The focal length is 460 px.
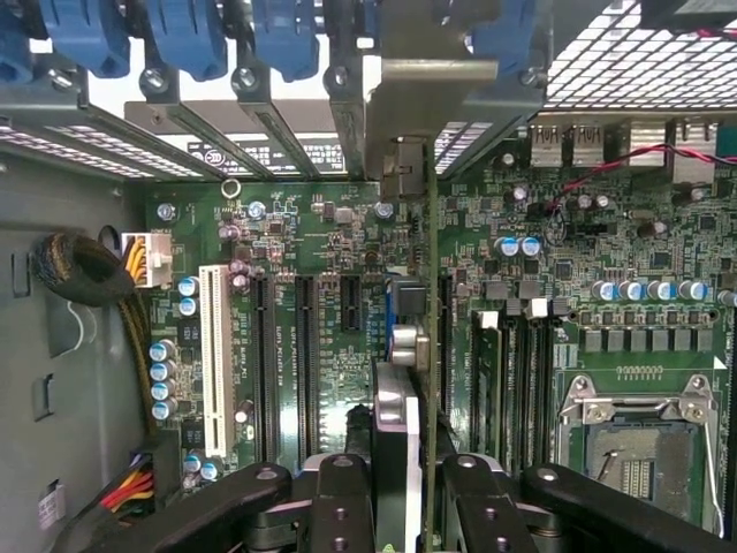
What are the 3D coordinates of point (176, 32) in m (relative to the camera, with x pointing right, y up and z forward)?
(-0.036, 0.047, 0.084)

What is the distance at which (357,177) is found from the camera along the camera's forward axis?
0.21m

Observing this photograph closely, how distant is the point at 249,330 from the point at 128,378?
0.06 meters

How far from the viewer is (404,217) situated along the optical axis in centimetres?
20.7

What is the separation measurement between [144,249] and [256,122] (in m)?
0.10

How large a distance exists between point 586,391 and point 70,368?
0.721 feet

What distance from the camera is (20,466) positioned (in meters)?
0.14

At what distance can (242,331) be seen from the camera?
211 millimetres

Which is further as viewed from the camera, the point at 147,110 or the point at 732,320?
the point at 732,320

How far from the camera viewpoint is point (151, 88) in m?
0.10

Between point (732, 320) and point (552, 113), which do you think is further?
point (732, 320)

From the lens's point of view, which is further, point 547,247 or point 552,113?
point 547,247

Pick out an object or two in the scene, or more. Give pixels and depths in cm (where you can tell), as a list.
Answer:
- motherboard (301,242): 20.8 cm
- gpu (397,380)

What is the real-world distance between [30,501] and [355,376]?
0.415ft

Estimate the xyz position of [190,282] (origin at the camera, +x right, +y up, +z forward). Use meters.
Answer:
(-0.079, 0.000, 0.203)

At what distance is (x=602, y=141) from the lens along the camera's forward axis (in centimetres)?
18.8

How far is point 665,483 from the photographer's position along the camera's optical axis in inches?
8.42

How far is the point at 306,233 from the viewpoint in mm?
208
